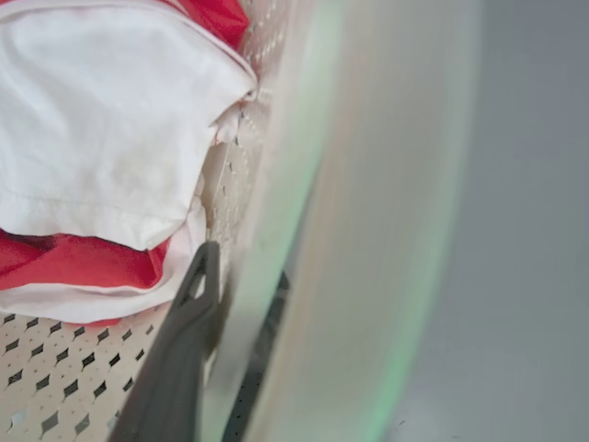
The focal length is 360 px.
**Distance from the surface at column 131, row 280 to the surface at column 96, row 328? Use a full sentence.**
As the crow flies, the surface at column 96, row 328 to the surface at column 131, row 280 is 44 millimeters.

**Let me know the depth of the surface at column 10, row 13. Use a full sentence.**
The range from the camera to the surface at column 10, row 13 is 128 millimeters.

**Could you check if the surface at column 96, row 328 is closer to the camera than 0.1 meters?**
No

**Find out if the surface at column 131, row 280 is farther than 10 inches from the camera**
No

